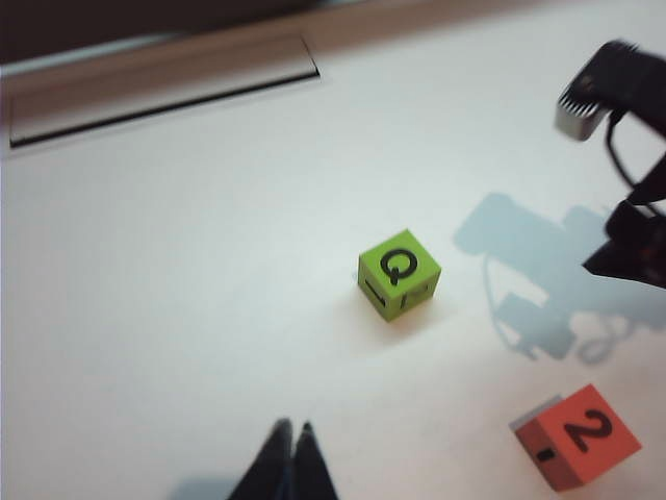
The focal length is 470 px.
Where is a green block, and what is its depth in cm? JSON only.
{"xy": [399, 273], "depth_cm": 39.6}
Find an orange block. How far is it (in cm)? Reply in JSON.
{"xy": [577, 438], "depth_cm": 32.6}
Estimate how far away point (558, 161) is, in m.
0.526
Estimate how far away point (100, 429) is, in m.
0.384
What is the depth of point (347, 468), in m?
0.364
